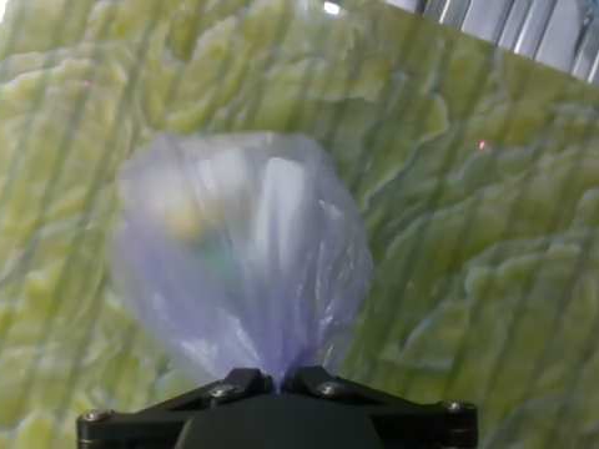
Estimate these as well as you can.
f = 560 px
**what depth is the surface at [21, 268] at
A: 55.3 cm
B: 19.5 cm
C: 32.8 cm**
A

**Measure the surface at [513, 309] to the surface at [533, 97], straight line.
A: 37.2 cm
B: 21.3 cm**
B

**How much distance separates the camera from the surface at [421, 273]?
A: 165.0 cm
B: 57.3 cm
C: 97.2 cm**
B

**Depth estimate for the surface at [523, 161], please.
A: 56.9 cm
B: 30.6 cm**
A

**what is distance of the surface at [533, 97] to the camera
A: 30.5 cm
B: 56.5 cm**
B

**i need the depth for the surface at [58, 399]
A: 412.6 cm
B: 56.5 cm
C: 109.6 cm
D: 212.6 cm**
B

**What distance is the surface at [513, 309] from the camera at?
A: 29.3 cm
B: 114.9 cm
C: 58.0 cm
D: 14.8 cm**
C

